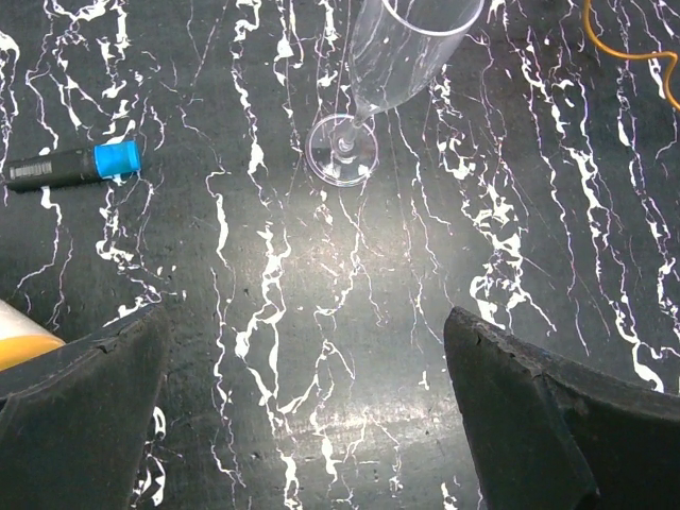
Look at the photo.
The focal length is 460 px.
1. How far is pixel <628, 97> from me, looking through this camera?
It's about 48.8 cm away.
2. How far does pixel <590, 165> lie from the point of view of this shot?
I'd say 46.7 cm.
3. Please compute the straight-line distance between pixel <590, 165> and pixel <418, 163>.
Around 17.8 cm.
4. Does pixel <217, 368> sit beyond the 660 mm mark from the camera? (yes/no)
No.
